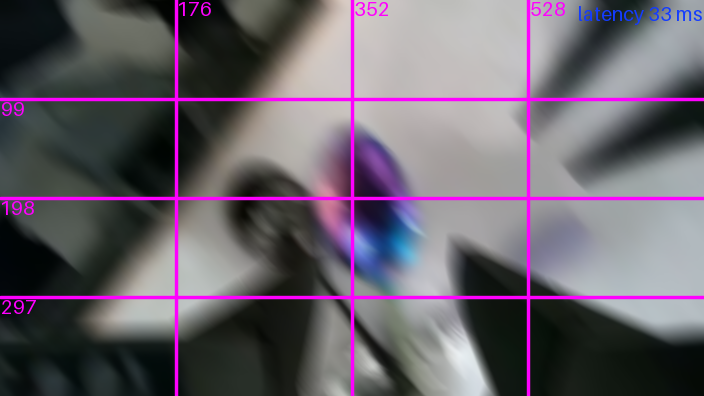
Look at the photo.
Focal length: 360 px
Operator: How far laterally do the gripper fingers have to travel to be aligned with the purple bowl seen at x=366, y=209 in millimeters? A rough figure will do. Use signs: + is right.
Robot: -7
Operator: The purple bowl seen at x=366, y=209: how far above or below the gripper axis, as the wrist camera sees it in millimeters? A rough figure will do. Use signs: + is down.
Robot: -10
